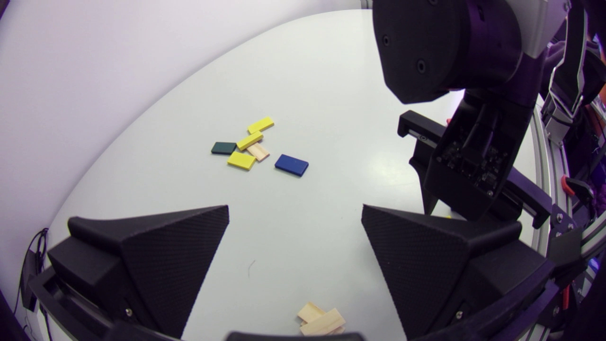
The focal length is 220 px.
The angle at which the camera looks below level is 54°.
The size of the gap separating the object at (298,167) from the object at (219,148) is 0.080 meters.
